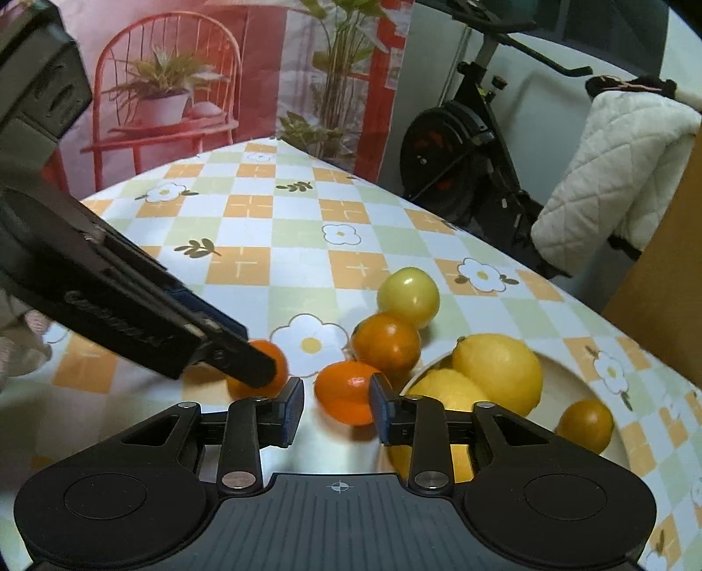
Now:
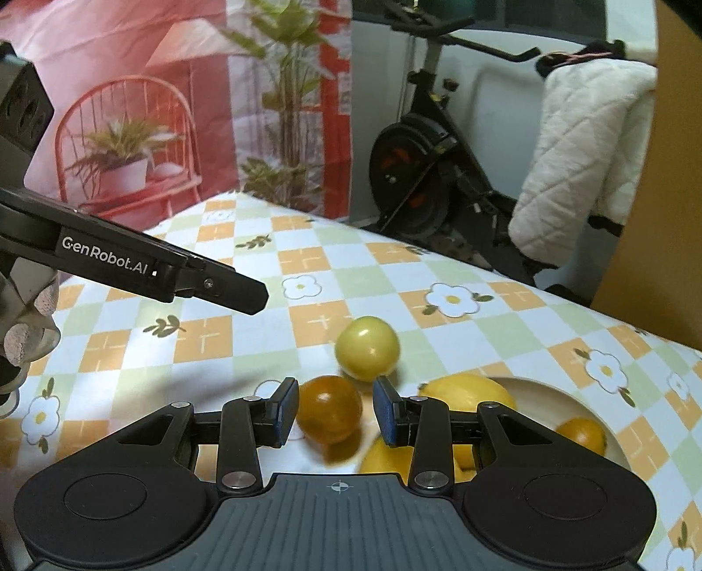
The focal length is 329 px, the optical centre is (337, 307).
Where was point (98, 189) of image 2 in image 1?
[132, 116]
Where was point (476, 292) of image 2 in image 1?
[504, 274]
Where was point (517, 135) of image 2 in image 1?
[553, 144]
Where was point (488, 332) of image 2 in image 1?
[512, 311]
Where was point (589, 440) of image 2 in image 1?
[600, 420]
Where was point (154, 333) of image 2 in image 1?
[186, 253]
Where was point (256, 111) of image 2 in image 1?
[305, 68]
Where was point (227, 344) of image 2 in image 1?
[264, 273]
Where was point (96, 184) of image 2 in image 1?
[131, 111]
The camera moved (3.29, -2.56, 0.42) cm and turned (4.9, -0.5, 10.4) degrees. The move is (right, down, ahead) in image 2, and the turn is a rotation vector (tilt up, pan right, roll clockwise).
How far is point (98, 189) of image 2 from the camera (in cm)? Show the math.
Same point in image 1: (132, 116)
Lens distortion: too large to triangulate
Estimated depth ≈ 66.5 cm
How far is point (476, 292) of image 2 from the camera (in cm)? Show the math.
Same point in image 1: (504, 274)
Lens distortion: too large to triangulate
Estimated depth ≈ 32.6 cm
